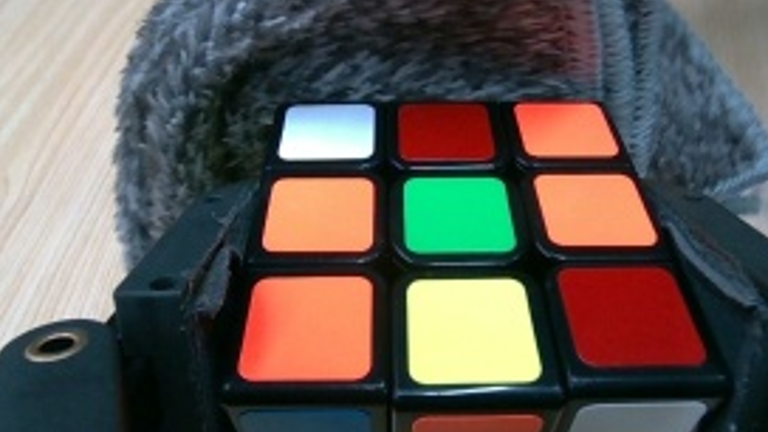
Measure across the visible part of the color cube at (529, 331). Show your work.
Real span ≈ 6.0 cm
Endpoints: (232, 331), (701, 331)
Apparent span = 701 - 232 = 469 px
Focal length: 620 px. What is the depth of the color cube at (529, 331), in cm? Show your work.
Distance = focal length · real span / apparent span = 620 · 6.0 / 469 = 7.9 cm
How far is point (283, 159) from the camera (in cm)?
9.8
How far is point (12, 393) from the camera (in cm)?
6.3
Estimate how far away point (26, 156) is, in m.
0.295
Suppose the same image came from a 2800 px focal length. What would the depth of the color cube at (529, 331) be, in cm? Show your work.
Distance = focal length · real span / apparent span = 2800 · 6.0 / 469 = 35.8 cm
